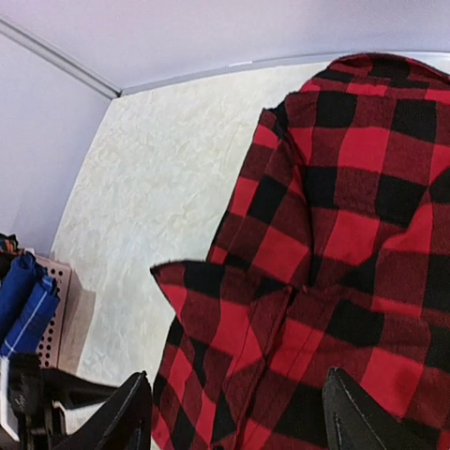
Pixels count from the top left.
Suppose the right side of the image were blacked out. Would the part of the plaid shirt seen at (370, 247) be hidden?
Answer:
yes
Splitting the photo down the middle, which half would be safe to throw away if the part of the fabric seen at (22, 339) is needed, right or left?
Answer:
right
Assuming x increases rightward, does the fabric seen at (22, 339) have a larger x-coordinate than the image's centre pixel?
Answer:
no
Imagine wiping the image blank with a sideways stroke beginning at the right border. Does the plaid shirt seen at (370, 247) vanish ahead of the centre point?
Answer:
yes
